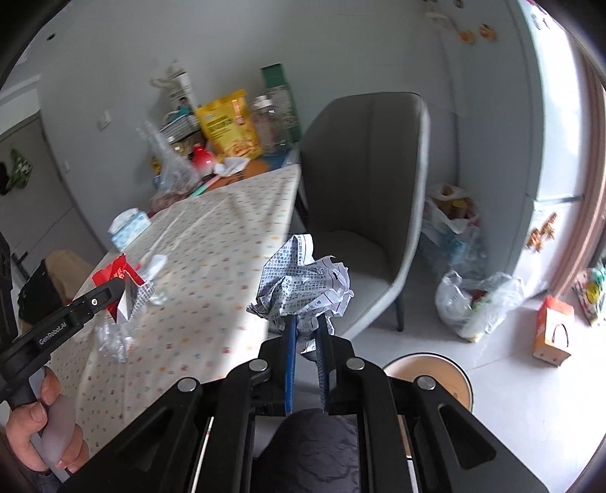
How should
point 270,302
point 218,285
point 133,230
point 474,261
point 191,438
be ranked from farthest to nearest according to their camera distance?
point 474,261, point 133,230, point 218,285, point 270,302, point 191,438

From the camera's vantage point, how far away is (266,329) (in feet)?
0.848

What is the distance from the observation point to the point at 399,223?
54.4cm

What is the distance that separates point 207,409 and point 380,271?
2.026 feet

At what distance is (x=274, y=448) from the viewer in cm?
27.5

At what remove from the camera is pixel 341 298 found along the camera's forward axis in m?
0.127

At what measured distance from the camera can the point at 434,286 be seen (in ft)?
3.333

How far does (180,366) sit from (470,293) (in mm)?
1020

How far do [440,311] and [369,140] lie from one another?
2.253 ft

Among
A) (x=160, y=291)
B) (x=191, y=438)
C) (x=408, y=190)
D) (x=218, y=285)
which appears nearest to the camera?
(x=191, y=438)

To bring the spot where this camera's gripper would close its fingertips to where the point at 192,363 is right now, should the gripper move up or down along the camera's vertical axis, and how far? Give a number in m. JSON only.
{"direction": "down", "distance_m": 0.074}

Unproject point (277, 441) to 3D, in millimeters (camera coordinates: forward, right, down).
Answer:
(294, -41, 295)

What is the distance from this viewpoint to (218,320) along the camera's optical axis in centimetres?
25.2

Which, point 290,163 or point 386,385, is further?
point 290,163

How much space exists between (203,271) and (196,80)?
995mm

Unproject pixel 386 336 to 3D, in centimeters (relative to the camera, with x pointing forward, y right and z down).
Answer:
(91.7, 35.9, 32.7)

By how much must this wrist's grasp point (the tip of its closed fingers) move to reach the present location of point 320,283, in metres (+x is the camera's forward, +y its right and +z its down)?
(0.005, 0.009, -0.023)

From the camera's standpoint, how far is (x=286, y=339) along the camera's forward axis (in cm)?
9.6

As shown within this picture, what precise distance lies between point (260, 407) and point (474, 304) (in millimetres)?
966

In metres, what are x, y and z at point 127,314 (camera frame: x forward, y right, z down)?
(0.135, -0.132, 0.041)

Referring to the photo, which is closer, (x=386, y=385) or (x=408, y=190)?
(x=386, y=385)

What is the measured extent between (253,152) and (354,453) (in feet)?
3.069

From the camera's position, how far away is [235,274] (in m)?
0.305

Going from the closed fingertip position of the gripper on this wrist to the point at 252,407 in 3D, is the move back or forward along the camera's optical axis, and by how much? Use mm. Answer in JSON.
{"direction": "back", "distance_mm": 71}

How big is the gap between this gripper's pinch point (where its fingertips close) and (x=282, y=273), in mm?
34

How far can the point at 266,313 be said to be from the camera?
0.134 meters
